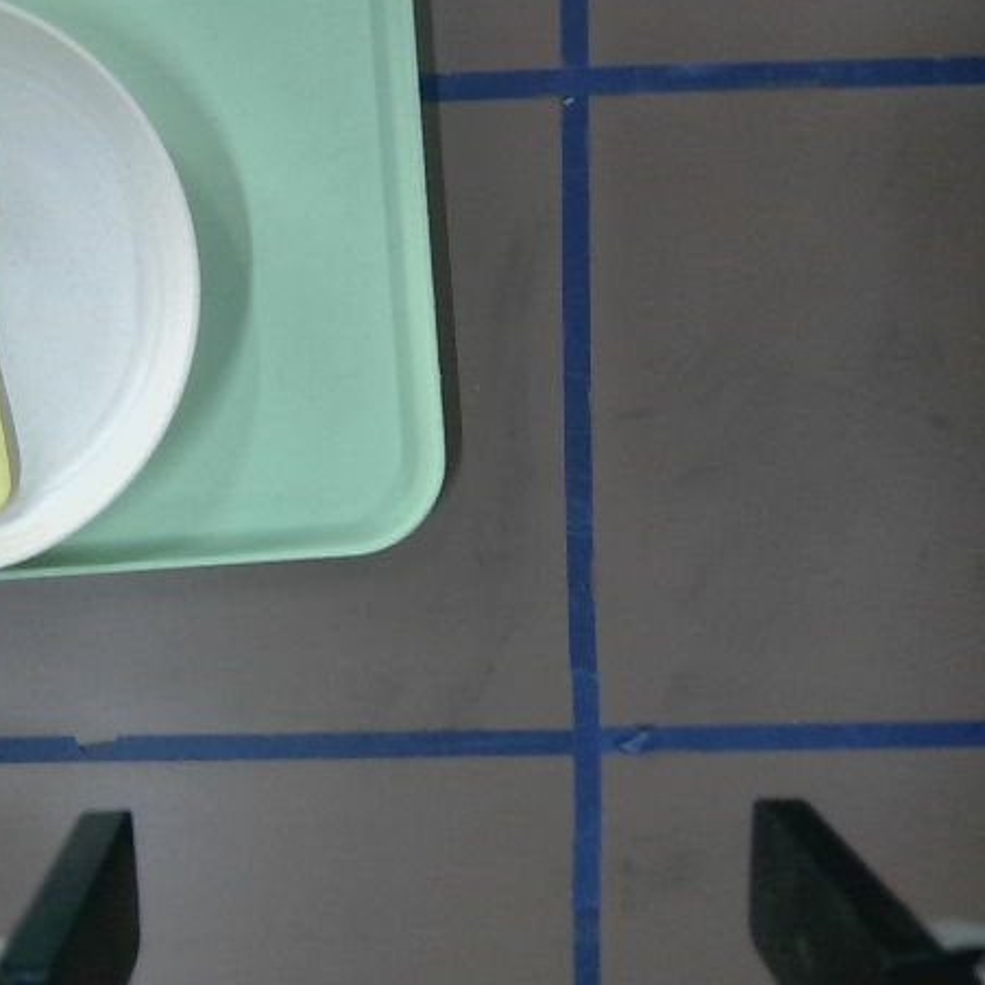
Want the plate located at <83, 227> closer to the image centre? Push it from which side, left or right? left
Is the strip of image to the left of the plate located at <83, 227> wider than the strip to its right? no
